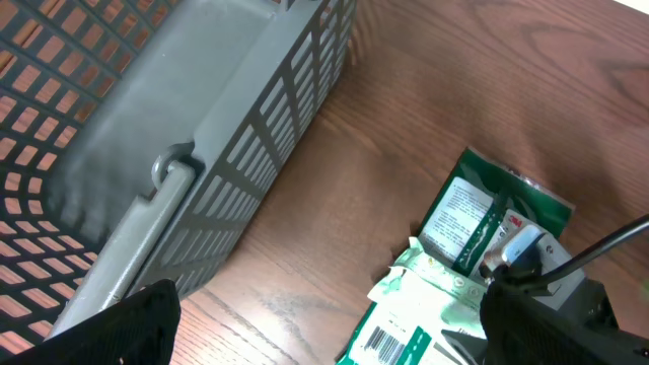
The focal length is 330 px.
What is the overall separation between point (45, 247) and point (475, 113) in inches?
19.87

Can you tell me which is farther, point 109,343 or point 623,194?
point 623,194

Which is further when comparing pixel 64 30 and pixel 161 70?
pixel 161 70

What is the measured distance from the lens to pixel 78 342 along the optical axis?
0.06 metres

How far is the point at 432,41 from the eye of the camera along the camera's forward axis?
44.3cm

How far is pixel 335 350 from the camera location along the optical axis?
0.37 metres

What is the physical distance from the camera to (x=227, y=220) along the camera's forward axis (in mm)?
262

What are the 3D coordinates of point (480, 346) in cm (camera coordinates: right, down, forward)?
(12.2, 13.1, 26.1)

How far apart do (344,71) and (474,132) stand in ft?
0.61

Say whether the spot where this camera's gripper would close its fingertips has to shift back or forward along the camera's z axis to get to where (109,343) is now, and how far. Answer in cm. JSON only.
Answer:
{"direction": "back", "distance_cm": 2.6}

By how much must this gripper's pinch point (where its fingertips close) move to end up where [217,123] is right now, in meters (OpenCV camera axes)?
(-0.046, -0.059, 0.046)

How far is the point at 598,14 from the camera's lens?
44.6 centimetres

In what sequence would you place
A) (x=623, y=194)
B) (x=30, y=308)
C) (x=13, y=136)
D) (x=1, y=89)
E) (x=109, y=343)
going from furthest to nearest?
(x=623, y=194), (x=13, y=136), (x=1, y=89), (x=30, y=308), (x=109, y=343)

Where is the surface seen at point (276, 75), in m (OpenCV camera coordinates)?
(-0.023, -0.048, 0.147)

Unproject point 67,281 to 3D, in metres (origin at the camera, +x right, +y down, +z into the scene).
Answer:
(-0.238, 0.090, 0.298)

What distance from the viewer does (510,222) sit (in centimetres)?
37.7

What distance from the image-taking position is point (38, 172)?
38.4 centimetres

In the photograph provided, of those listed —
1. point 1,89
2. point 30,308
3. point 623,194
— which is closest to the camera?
point 30,308

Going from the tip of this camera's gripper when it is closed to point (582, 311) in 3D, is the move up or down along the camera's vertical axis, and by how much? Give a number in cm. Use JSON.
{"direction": "down", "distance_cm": 6.1}

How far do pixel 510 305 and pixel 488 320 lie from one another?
1.4cm

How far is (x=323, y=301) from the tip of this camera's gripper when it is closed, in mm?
303

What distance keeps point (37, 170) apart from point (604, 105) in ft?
2.31

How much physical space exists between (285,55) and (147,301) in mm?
110

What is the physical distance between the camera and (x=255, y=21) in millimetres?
430

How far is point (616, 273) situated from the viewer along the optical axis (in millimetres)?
377

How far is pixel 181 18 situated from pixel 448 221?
0.43 meters
